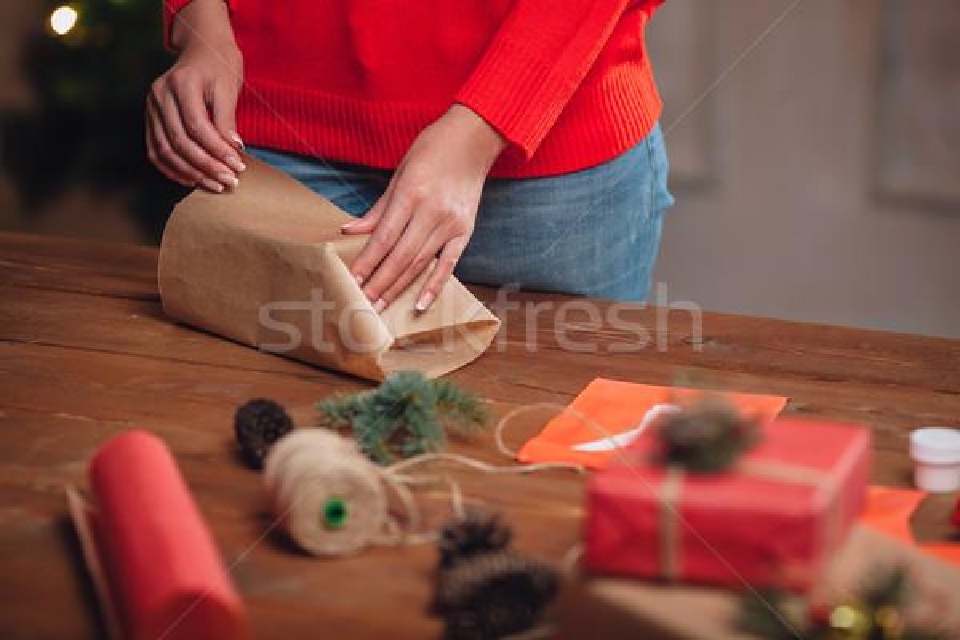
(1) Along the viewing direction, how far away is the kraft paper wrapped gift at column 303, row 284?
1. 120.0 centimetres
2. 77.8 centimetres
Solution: 1
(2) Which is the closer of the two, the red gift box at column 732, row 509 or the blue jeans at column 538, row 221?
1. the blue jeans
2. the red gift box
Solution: 2
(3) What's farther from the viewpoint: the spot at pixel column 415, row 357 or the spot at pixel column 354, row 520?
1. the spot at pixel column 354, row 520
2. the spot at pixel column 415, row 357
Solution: 2
